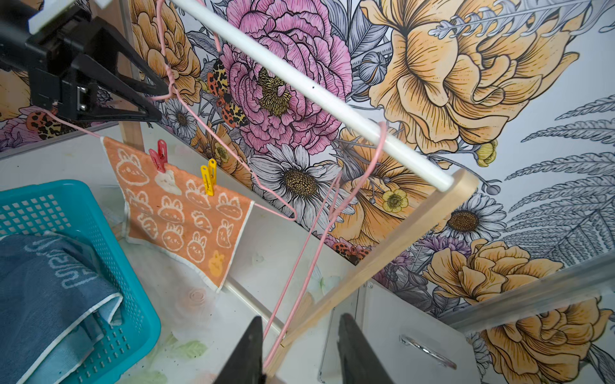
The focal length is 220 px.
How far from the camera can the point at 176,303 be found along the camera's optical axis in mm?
441

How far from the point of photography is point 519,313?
1.582ft

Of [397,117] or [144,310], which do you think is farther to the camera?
[397,117]

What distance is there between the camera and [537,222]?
16.06 inches

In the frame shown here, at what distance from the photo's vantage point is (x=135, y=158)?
0.35 metres

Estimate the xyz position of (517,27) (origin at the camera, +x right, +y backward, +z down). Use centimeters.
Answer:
(30.1, -30.1, -22.6)

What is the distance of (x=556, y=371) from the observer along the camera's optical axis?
384 mm

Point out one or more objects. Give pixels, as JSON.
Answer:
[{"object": "bare hanger", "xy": [383, 139]}]

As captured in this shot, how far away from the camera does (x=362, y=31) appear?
0.38 m

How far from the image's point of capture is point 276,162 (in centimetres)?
61.9

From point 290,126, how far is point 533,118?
44.5 centimetres

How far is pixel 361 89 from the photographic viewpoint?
427 millimetres

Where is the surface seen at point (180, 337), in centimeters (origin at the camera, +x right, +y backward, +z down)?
(-23.2, -40.9, 24.2)

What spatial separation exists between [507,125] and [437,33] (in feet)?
0.60

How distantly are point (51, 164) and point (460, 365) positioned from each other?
991 mm

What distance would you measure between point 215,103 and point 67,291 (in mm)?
488

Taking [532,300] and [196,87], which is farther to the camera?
[196,87]

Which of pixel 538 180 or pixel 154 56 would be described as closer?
pixel 538 180
